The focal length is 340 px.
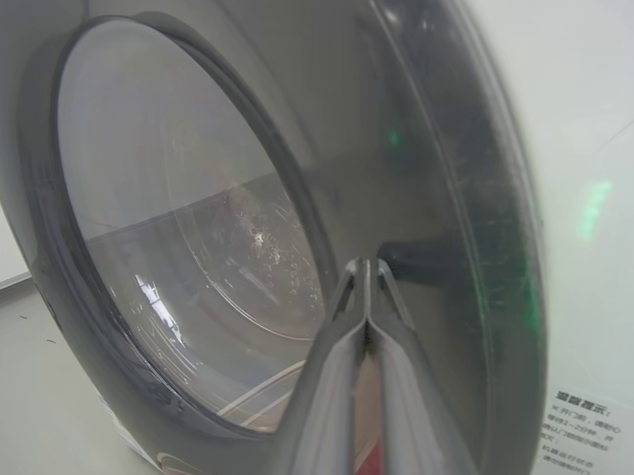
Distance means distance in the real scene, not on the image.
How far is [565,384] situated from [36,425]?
0.83m

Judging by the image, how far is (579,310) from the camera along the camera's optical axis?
123mm

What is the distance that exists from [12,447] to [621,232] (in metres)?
0.86

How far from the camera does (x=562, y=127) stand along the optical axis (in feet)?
0.35

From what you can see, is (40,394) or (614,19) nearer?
(614,19)

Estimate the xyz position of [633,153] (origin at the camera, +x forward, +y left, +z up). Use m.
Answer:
(0.100, -0.105, 0.029)

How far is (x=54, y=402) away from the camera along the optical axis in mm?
663

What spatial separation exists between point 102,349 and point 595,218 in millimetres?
391

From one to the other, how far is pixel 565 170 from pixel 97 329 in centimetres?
38.6

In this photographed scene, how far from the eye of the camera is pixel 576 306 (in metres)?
0.12

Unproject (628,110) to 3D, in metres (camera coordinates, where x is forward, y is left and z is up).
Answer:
(0.097, -0.100, 0.042)

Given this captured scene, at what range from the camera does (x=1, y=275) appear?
944mm

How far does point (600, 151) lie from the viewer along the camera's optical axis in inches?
4.10

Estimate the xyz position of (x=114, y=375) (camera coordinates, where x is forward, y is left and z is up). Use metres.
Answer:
(0.326, 0.192, -0.132)

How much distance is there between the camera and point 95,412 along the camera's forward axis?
2.102ft

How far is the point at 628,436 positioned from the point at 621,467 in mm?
20

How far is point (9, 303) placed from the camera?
3.198 ft

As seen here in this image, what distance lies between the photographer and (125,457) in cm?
55.6

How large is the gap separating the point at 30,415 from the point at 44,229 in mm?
565
